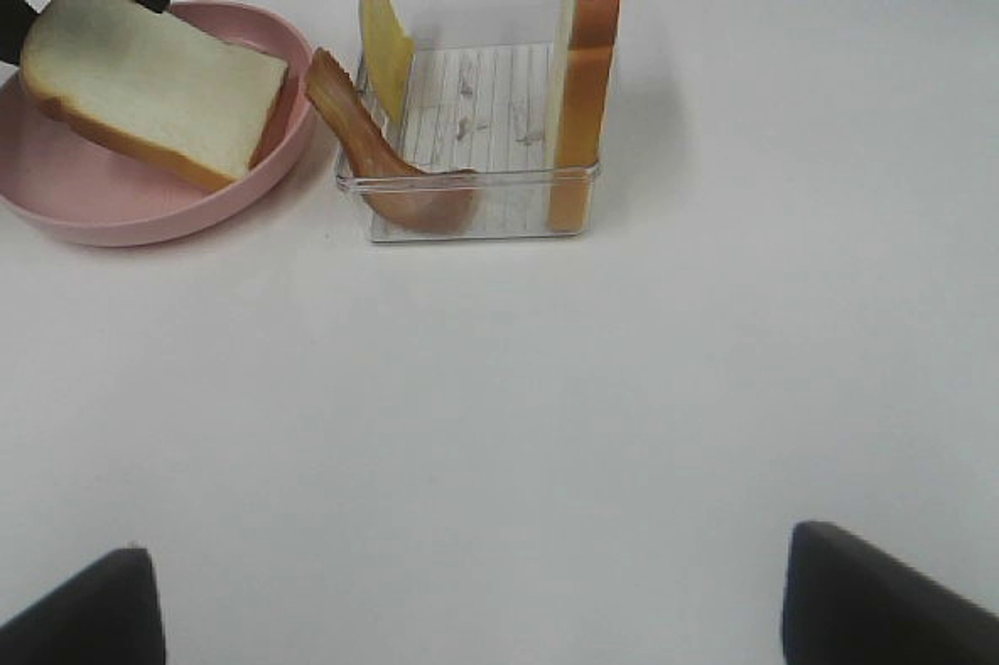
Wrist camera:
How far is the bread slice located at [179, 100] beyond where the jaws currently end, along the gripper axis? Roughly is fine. ~40 cm
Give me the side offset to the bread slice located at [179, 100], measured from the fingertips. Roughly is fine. 15 cm to the left
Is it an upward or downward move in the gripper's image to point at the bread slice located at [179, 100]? up
